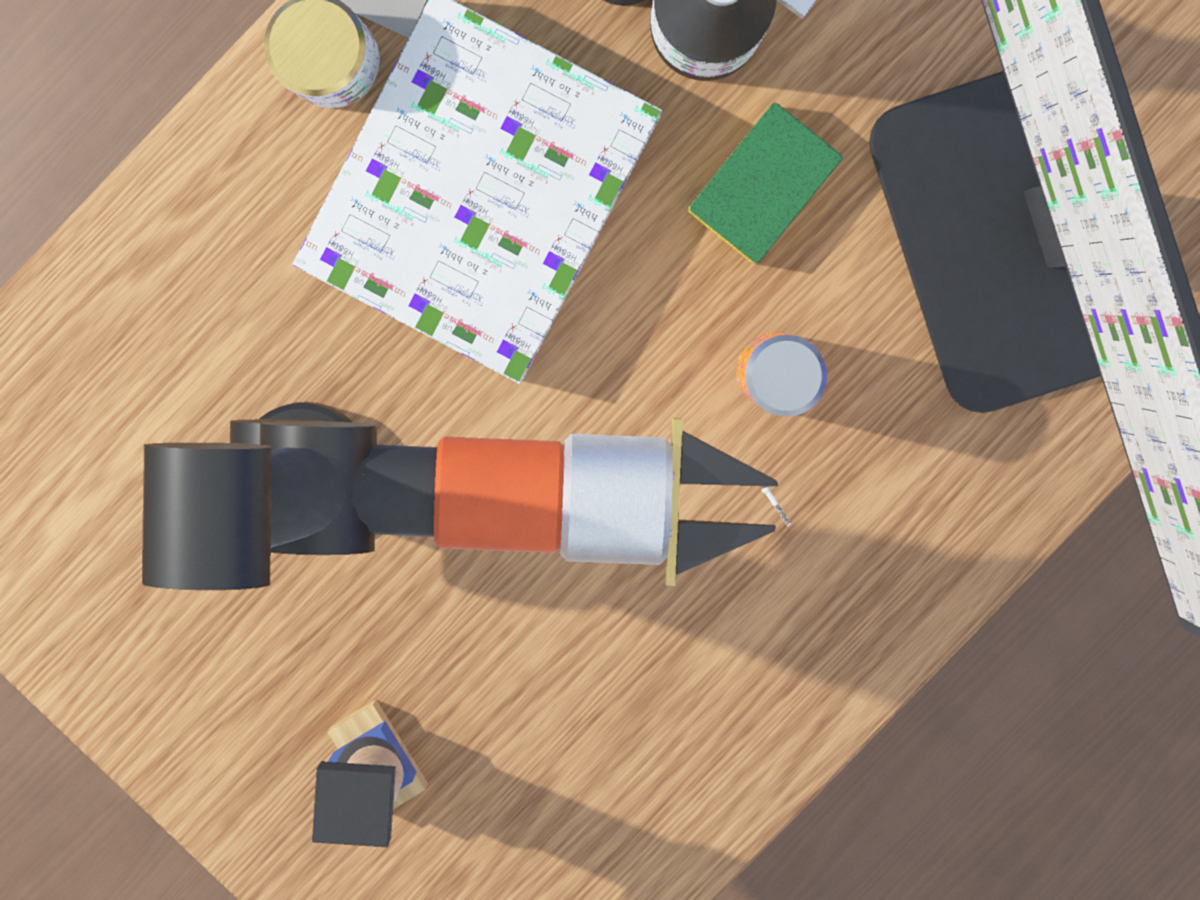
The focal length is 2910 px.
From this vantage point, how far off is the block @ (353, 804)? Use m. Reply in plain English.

The z-distance from the camera to the block @ (353, 804) is 1.81 metres.

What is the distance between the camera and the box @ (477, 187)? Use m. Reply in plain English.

The box @ (477, 187) has a depth from the camera of 1.94 metres.

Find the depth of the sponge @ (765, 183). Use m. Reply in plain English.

From where the picture was taken, the sponge @ (765, 183) is about 1.97 metres away.

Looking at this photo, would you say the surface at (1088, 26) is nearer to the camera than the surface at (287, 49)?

Yes

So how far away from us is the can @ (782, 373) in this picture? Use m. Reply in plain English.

The camera's distance to the can @ (782, 373) comes out to 1.87 metres.

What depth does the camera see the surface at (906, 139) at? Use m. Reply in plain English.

Looking through the camera, the surface at (906, 139) is about 1.99 metres away.

